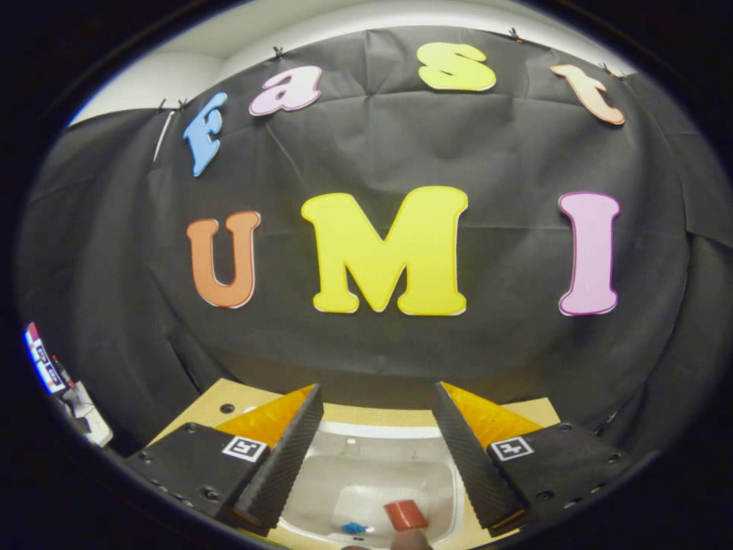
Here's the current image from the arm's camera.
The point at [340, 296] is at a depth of 547 mm.
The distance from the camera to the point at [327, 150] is 495 mm.
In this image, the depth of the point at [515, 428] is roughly 70 mm.
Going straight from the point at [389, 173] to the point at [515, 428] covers 512 mm.
